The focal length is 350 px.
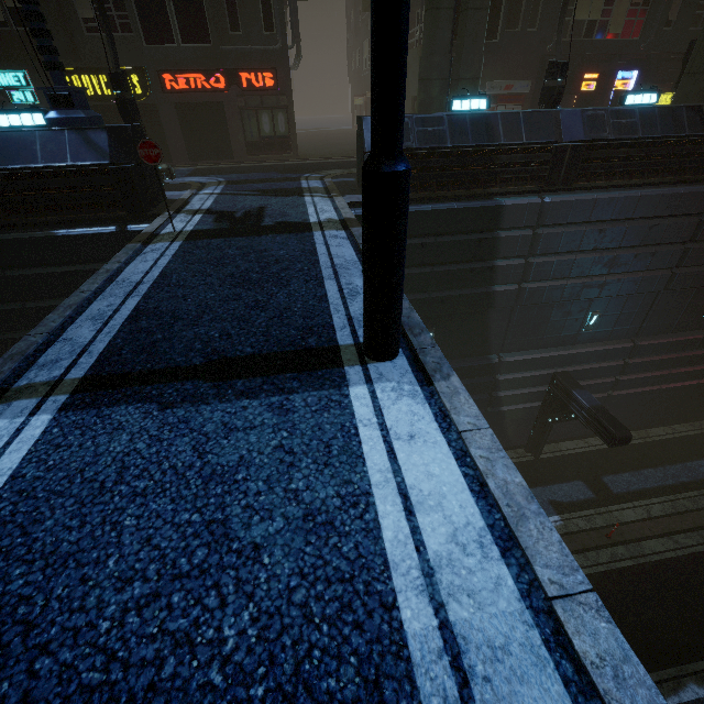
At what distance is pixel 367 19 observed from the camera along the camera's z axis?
27094 mm

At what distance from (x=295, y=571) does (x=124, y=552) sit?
1121 mm

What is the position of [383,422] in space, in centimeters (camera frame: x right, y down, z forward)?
(28, 63, 312)

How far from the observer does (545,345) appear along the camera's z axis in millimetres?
14227

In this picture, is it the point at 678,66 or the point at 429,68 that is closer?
the point at 429,68

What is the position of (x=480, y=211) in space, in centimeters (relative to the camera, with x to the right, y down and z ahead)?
(380, -416, 1045)

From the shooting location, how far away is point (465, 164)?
1034 centimetres

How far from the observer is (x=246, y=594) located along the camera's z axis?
6.72 feet

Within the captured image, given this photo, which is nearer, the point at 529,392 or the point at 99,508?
the point at 99,508

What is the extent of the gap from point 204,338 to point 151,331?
2.51ft

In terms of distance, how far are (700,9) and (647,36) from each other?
2802 mm

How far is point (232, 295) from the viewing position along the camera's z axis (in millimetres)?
5301

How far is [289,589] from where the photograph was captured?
206 cm

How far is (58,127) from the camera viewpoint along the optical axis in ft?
28.6

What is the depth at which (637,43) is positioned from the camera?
717 inches

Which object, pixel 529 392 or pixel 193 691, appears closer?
pixel 193 691

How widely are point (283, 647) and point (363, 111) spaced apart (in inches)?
1469

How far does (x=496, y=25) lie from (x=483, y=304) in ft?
44.6

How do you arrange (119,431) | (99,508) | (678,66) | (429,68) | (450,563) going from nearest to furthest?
(450,563) → (99,508) → (119,431) → (429,68) → (678,66)

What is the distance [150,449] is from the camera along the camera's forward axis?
294cm

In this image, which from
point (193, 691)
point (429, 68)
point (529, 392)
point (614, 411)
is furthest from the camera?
point (614, 411)

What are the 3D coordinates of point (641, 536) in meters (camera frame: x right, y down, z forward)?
(11.56, 7.35, 14.04)

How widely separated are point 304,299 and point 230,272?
178cm
